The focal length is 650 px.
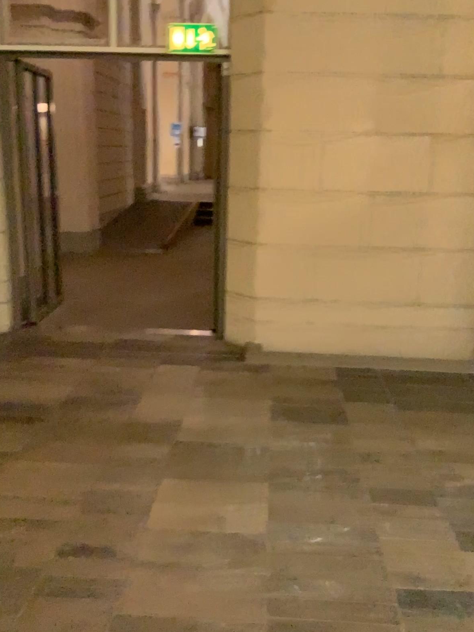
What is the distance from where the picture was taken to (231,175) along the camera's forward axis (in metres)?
4.82

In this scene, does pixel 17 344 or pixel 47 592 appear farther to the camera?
pixel 17 344

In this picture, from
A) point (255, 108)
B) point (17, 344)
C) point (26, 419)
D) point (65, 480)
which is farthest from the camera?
point (17, 344)

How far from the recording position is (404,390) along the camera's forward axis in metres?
4.24

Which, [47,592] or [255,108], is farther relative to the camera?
[255,108]

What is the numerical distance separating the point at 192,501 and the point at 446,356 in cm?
269

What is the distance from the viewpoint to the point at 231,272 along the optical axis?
16.2ft

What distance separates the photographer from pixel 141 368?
14.6 ft

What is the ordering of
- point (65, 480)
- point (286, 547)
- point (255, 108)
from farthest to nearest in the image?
1. point (255, 108)
2. point (65, 480)
3. point (286, 547)

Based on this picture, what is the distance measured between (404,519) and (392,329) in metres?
2.31

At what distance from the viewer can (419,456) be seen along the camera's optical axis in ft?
10.8

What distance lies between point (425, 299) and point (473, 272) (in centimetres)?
39

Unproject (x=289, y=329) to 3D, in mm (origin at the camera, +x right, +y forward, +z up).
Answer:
(399, 4931, -103)

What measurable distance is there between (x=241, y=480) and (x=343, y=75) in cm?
292

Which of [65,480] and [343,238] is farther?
[343,238]

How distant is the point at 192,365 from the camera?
4.52 m

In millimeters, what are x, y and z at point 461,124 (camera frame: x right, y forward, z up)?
(1568, 4506, 1340)

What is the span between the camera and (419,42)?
14.4ft

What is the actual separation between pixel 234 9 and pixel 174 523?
11.6 feet

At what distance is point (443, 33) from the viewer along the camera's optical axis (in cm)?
436

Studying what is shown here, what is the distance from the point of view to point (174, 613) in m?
2.15

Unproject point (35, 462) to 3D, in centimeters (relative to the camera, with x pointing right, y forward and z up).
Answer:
(-98, 313, -71)

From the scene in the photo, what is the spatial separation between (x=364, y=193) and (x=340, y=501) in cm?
253
